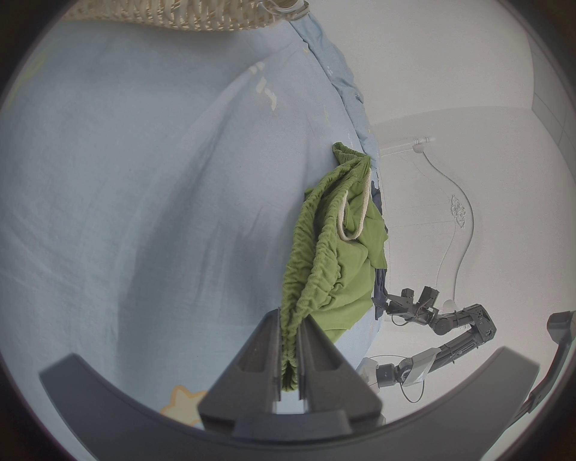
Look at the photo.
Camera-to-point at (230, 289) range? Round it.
Its depth is about 8 cm.

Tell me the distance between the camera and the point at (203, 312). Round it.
7 cm, roughly.

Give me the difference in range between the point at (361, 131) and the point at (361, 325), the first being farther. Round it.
Looks like 24 cm.

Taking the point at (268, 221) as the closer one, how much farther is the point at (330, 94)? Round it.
23 cm.

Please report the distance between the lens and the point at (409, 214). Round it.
It's about 89 cm away.

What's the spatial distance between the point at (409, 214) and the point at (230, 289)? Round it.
Approximately 118 cm.

